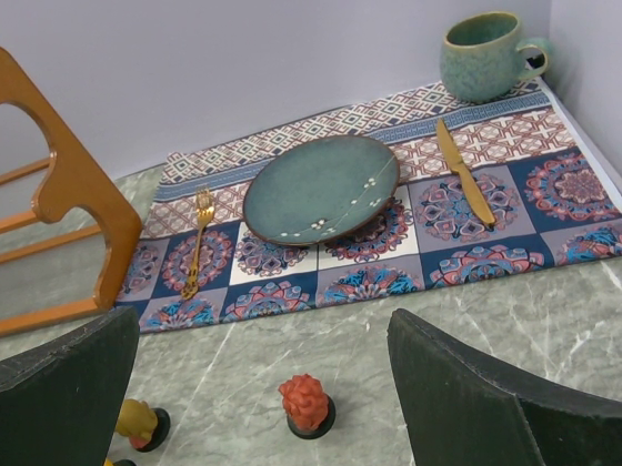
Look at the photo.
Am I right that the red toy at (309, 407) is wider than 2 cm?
yes
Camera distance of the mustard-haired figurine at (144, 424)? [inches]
about 16.9 in
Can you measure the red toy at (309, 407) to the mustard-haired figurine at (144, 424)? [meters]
about 0.176 m
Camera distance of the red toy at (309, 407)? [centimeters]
about 35.9 cm
